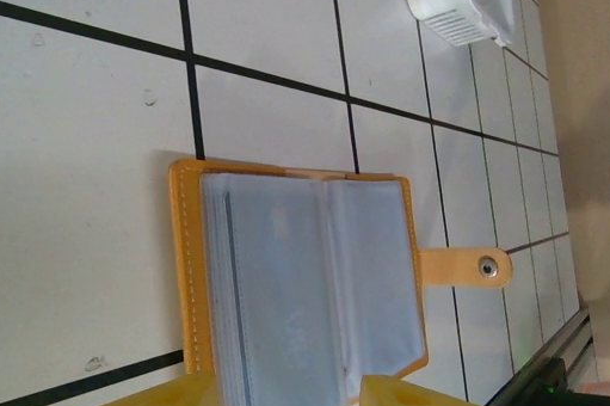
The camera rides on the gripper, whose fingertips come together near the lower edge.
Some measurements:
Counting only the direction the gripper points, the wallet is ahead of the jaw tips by 8.5 centimetres.
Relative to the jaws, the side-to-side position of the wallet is 0.6 centimetres right.
